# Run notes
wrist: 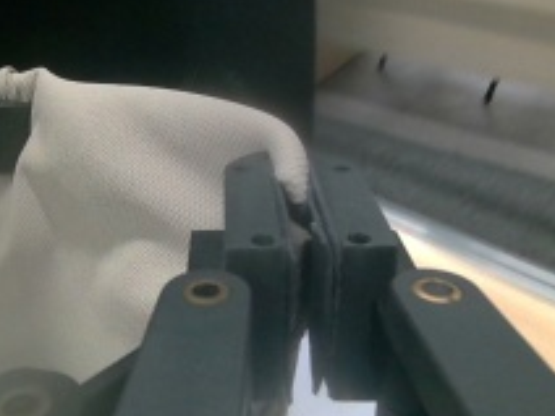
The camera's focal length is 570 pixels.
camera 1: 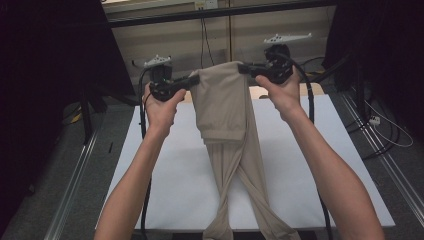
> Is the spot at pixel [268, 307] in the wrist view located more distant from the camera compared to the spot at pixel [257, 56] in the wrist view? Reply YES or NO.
NO.
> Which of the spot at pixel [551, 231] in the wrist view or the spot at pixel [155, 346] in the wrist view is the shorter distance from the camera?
spot at pixel [155, 346] in the wrist view
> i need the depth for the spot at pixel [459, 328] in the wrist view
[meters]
0.064
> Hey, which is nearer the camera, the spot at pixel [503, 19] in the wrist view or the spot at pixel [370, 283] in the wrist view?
spot at pixel [370, 283] in the wrist view
